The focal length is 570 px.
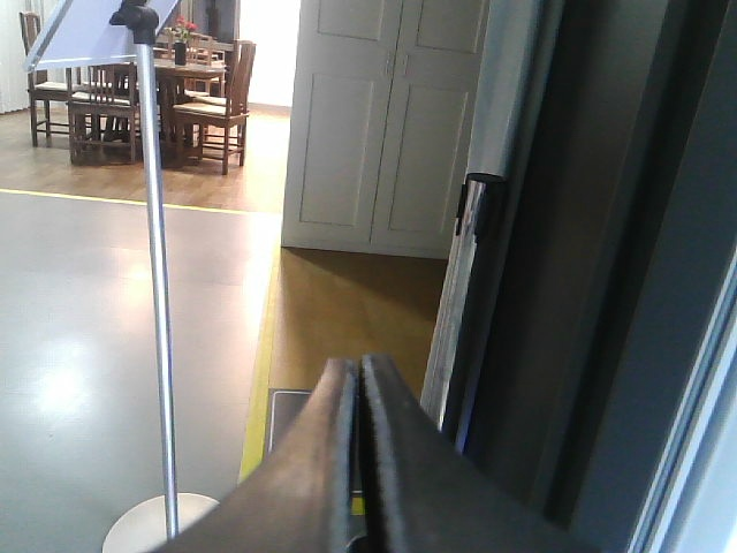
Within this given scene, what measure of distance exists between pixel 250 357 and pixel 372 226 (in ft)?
4.34

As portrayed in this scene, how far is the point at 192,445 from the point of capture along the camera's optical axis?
152.0 centimetres

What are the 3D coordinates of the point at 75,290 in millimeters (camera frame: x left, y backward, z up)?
(1081, -2253, -157)

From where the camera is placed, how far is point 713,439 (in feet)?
0.99

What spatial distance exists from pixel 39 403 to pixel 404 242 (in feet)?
6.53

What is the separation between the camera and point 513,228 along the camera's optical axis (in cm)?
97.0

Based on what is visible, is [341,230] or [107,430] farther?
[341,230]

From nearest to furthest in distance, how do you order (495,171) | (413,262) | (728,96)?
(728,96)
(495,171)
(413,262)

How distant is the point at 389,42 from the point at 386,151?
0.53m

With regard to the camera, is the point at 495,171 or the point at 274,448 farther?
the point at 495,171

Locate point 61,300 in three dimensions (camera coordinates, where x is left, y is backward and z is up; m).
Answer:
(1.090, -2.166, -0.185)

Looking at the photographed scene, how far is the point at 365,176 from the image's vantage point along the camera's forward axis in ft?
9.82

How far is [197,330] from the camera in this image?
2088 millimetres

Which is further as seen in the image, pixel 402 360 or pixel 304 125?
pixel 304 125

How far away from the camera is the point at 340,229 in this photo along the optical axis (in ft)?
10.10

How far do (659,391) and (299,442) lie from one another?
28.8 centimetres

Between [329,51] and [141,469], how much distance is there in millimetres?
2044

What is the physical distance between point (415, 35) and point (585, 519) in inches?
106.57

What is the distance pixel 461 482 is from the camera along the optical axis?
7.3 cm

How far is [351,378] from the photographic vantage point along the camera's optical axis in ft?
0.34

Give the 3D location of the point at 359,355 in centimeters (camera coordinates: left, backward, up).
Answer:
(-2.8, -204.5, -37.5)

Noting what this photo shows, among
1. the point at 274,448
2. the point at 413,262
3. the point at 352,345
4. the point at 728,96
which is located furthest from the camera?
the point at 413,262

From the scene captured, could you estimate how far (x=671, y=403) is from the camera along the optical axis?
30.5cm
